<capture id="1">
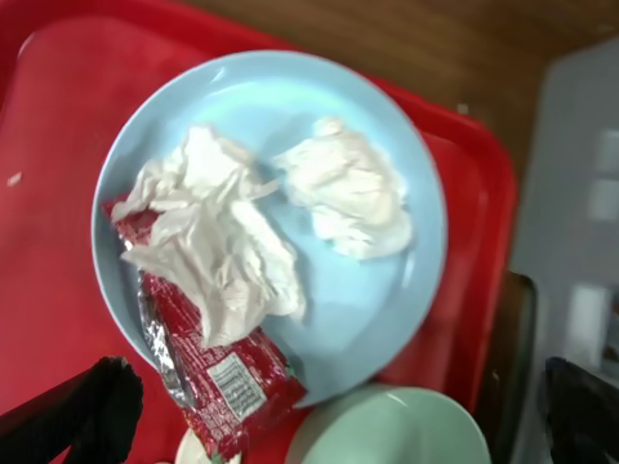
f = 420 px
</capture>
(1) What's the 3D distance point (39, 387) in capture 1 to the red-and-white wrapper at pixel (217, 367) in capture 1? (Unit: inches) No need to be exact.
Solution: 3
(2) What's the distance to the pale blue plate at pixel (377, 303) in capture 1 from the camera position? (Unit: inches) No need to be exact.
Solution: 10
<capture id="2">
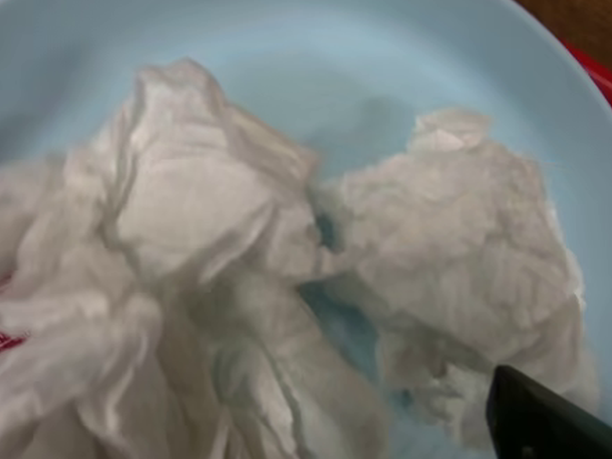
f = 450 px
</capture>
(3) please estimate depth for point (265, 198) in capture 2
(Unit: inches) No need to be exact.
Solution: 3
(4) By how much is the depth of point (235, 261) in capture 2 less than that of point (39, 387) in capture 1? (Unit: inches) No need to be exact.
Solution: 5
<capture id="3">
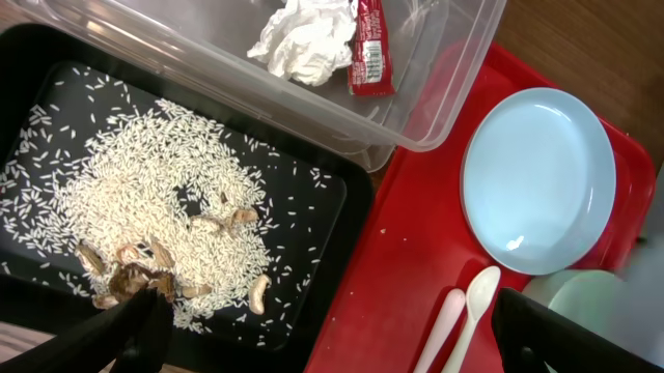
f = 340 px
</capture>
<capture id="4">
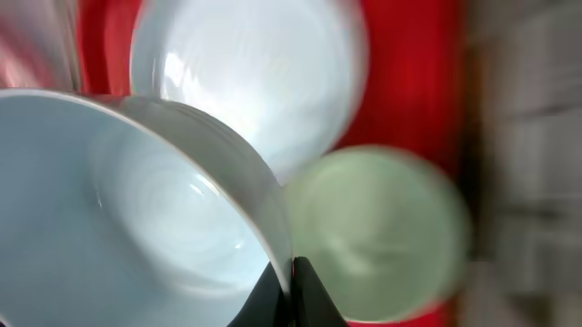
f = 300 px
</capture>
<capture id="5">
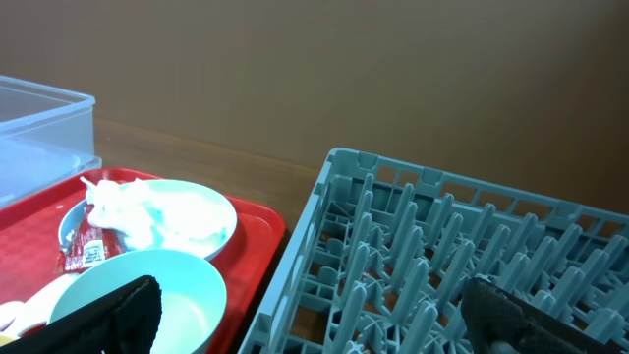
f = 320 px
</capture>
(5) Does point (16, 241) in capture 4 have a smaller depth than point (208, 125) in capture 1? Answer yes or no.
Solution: yes
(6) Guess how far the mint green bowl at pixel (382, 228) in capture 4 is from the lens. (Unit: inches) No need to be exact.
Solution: 9
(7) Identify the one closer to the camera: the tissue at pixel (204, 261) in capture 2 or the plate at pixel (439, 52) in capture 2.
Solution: tissue
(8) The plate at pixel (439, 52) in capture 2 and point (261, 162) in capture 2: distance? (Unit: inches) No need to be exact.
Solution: 2
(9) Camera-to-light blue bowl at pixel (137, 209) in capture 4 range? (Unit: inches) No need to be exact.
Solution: 5
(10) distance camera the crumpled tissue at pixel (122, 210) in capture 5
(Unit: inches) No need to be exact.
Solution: 14
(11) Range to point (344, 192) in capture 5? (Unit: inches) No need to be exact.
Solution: 19
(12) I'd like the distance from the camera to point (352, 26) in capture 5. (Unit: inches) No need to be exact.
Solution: 21
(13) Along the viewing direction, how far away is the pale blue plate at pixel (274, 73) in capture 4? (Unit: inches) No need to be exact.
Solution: 9
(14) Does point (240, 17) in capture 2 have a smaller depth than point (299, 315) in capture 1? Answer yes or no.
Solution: yes
